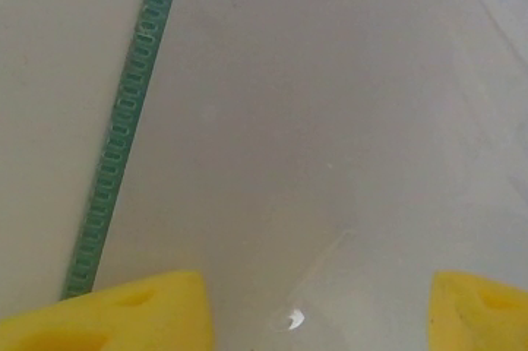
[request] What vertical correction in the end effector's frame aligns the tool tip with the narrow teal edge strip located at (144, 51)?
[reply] 0.039m up
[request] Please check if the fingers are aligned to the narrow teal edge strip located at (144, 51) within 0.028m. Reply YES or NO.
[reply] NO
